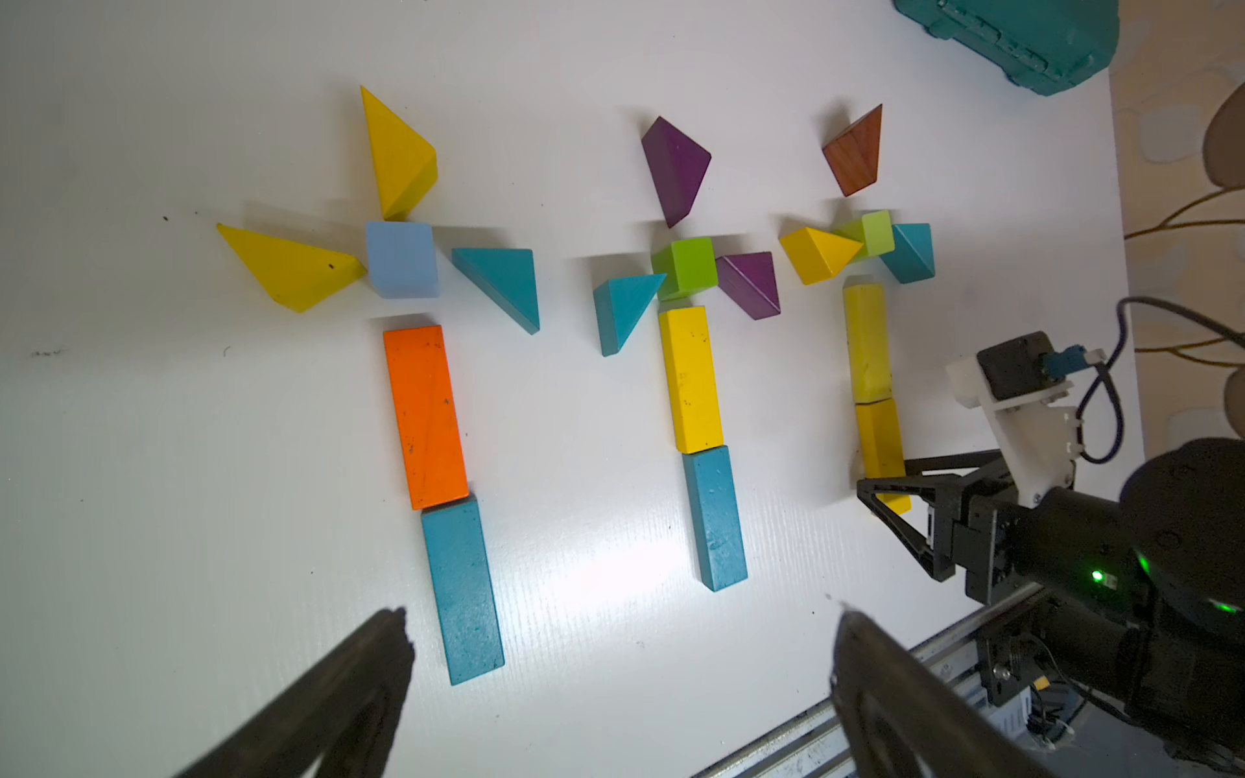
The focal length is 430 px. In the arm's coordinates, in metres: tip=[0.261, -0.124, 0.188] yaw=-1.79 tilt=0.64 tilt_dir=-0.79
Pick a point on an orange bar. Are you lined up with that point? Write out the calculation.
Orange bar: at (412, 347)
Where the gripper would land if it went straight down: (511, 495)
Error right in the picture ~ -0.054 m
Error up in the picture ~ 0.078 m
Picture right, in the arm's axes = (cos(yaw), sin(yaw)) = (cos(-1.79), sin(-1.79)) = (-0.217, -0.976)
Picture up, in the arm's axes = (-sin(yaw), cos(yaw)) = (0.976, -0.217)
Move = error right * picture right + error up * picture up = -0.054 * (-0.217, -0.976) + 0.078 * (0.976, -0.217) = (0.088, 0.036) m
New position = tip + move = (0.261, -0.124) + (0.088, 0.036) = (0.349, -0.088) m
Length of the move = sqrt(0.088**2 + 0.036**2) = 0.095 m
Lined up (within 0.02 m)? 0.095 >= 0.02, so no
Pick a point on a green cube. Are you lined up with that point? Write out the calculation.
Green cube: at (685, 260)
Where the gripper would land if it went straight down: (511, 495)
Error right in the picture ~ 0.099 m
Error up in the picture ~ 0.135 m
Picture right, in the arm's axes = (cos(yaw), sin(yaw)) = (cos(-1.79), sin(-1.79)) = (-0.217, -0.976)
Picture up, in the arm's axes = (-sin(yaw), cos(yaw)) = (0.976, -0.217)
Move = error right * picture right + error up * picture up = 0.099 * (-0.217, -0.976) + 0.135 * (0.976, -0.217) = (0.110, -0.126) m
New position = tip + move = (0.261, -0.124) + (0.110, -0.126) = (0.371, -0.250) m
Length of the move = sqrt(0.110**2 + (-0.126)**2) = 0.167 m
Lined up (within 0.02 m)? 0.167 >= 0.02, so no
